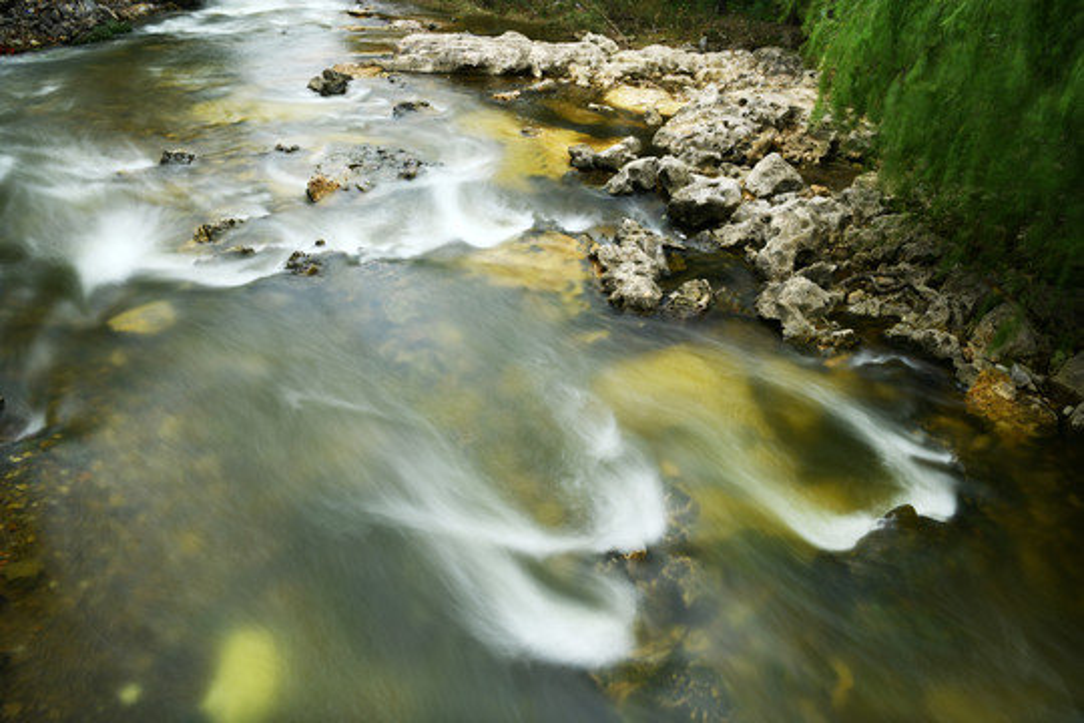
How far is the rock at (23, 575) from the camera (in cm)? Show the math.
Opposite edges: (0, 574), (41, 572)
True span ~ 33.2 cm
Apparent span = sqrt((41 - 0)**2 + (574 - 572)**2) = 41 px
Focal length ~ 560 px
Distance from the camera = focal length * true span / apparent span = 560 * 33.2 / 41 = 453.5 cm
